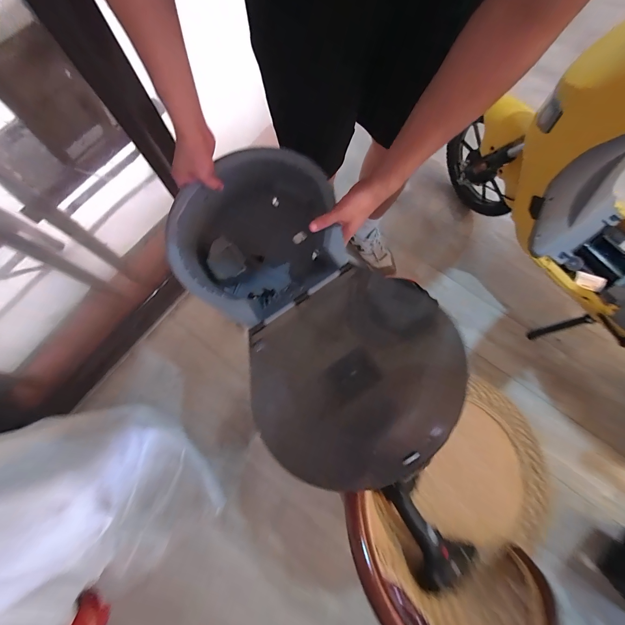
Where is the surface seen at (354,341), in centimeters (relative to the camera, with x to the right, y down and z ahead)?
(6.9, 4.8, 47.3)

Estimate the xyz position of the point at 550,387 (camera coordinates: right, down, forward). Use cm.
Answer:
(89.2, 28.1, 107.6)

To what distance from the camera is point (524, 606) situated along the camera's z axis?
51.1 cm

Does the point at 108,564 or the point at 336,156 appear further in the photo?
the point at 108,564

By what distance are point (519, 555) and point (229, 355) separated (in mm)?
941

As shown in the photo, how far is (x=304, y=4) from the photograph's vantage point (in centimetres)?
53.0

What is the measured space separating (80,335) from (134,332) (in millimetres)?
277

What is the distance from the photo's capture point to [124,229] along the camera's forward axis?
4.392 feet

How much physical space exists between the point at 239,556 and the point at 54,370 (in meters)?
0.960

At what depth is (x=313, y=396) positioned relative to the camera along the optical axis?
436 millimetres

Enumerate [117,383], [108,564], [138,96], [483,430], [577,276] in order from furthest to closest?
[117,383] → [577,276] → [108,564] → [483,430] → [138,96]

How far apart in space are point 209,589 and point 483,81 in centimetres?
131.1

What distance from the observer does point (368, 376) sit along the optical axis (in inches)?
17.69

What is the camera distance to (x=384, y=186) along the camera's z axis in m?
0.446

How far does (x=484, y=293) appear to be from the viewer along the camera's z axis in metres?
1.077

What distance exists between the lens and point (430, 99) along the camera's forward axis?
37.8 cm

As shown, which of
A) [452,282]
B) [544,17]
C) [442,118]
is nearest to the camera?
[544,17]

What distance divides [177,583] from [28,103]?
1288 millimetres

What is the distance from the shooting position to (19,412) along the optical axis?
102.5 cm

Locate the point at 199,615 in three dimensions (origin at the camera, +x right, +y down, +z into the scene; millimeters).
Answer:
(-328, 877, 831)

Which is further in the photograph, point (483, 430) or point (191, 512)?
point (191, 512)

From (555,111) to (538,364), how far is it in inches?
35.02

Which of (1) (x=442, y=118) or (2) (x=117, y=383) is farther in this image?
(2) (x=117, y=383)
